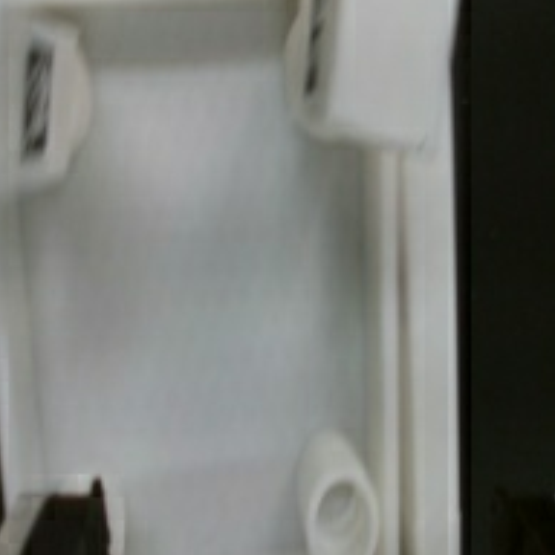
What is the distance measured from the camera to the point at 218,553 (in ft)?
0.74

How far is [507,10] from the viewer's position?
0.702 feet

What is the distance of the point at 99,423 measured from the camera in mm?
212

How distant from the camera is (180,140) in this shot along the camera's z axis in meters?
0.20

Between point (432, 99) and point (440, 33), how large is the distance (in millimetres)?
11

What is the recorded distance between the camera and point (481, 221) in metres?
0.22

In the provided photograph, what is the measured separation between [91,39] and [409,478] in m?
0.18

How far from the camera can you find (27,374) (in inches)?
8.00

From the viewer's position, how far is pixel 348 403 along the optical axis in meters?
0.23

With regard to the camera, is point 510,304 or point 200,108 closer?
point 200,108

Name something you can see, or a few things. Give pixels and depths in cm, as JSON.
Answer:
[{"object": "slab", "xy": [215, 313], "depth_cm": 21.3}]

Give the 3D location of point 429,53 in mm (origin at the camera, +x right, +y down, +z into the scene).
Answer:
(46, -38, 140)

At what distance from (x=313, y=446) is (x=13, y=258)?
144mm

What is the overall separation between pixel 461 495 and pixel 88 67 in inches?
8.37

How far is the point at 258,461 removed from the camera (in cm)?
22.3

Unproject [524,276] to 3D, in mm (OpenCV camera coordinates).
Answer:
(122, 0, 229)

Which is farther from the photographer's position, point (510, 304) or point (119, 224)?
point (510, 304)
